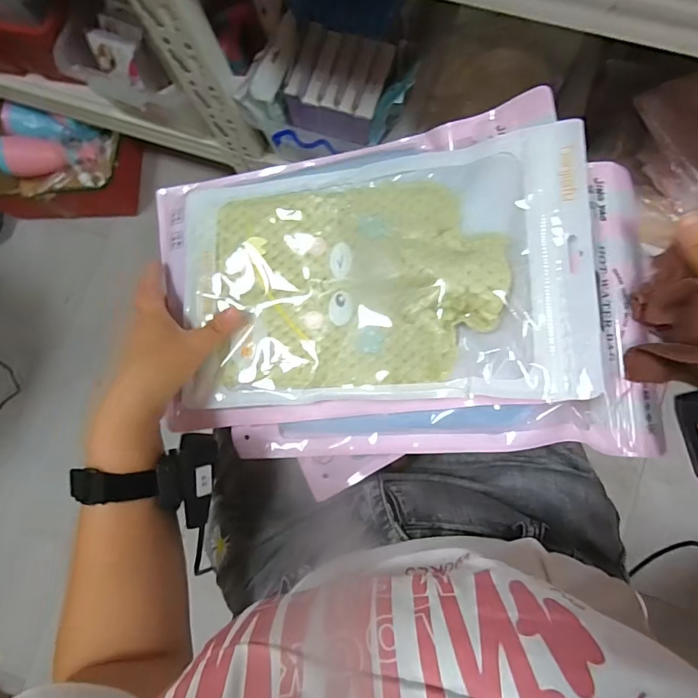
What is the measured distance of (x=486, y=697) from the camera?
168mm

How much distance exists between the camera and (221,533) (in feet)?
1.52

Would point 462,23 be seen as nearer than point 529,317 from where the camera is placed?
No

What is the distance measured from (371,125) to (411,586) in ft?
1.92

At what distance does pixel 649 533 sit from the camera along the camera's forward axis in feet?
2.66

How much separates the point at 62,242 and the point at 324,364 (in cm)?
91.5

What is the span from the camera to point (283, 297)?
397 mm

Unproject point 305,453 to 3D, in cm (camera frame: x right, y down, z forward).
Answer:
(-4.2, 10.0, 42.2)

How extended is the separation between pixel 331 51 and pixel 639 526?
0.96 m

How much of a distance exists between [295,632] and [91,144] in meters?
1.11

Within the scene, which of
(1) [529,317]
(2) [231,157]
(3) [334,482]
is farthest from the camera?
(2) [231,157]

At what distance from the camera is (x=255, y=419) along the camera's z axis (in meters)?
0.41

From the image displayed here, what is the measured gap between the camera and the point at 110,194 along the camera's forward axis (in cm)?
103.3

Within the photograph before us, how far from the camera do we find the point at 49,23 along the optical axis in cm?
70.1

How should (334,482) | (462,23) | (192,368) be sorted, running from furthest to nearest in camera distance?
(462,23) → (334,482) → (192,368)

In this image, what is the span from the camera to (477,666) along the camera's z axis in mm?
177

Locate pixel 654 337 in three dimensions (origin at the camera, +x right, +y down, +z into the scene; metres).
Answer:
(0.238, -0.009, 0.344)

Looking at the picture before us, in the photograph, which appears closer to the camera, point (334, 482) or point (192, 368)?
point (192, 368)

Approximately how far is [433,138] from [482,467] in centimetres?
30.1

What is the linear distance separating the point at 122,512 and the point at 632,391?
15.95 inches

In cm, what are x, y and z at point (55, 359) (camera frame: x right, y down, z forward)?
(-68.1, 2.4, 102.3)

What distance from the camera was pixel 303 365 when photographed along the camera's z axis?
38.3cm

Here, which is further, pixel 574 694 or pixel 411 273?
pixel 411 273
